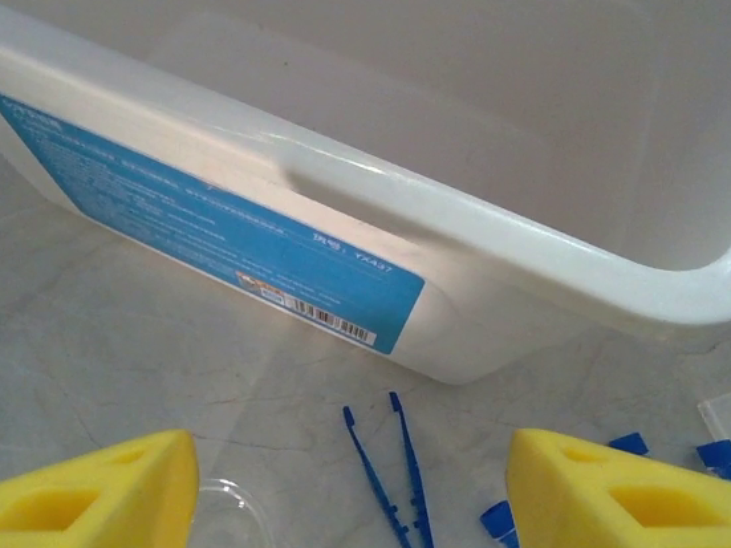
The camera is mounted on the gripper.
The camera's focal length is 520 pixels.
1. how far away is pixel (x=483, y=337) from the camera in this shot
19.4cm
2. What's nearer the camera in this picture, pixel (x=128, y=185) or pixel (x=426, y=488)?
pixel (x=128, y=185)
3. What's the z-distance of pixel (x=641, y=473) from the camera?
7.4cm
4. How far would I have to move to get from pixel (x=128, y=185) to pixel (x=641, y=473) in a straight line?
19.9cm
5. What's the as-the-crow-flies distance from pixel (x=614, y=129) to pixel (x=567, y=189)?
5.7cm
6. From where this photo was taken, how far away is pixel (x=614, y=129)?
27.0cm
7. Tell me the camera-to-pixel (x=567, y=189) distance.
32.2cm
